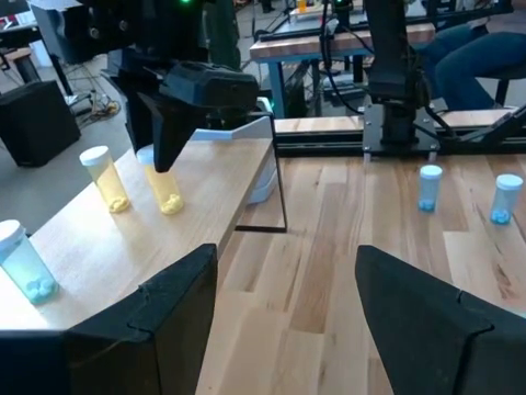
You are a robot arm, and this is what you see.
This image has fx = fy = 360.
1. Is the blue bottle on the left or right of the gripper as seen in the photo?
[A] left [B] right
A
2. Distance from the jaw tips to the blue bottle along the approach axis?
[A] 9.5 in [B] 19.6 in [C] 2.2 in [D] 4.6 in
D
